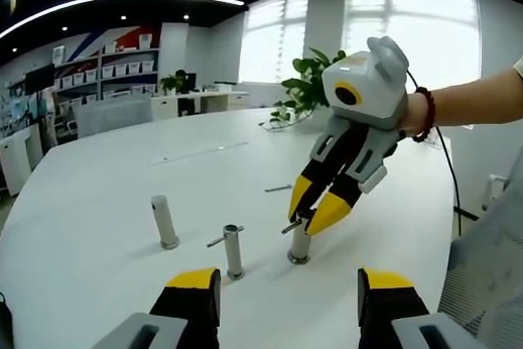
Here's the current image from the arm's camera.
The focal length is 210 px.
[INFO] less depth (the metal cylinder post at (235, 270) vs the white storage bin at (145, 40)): The metal cylinder post
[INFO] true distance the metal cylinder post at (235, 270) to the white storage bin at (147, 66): 561 cm
